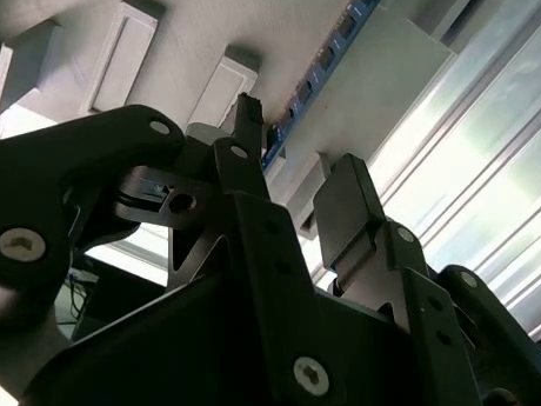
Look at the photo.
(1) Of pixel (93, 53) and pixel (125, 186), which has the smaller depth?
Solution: Pixel (125, 186), it seems.
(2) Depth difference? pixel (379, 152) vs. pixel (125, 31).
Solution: Looks like 5.2 centimeters.
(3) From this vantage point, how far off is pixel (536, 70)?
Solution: 21.9 centimeters, roughly.
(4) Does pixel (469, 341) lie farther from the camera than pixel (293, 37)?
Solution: no
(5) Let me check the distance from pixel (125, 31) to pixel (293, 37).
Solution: About 7.2 centimeters apart.
